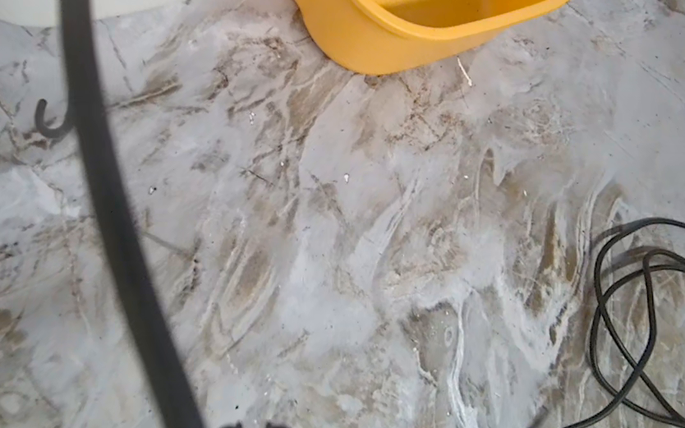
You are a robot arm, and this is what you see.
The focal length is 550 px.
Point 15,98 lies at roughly 9.2 in from the camera.
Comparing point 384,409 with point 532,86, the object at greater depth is point 532,86.
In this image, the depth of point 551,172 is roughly 14.2 in.
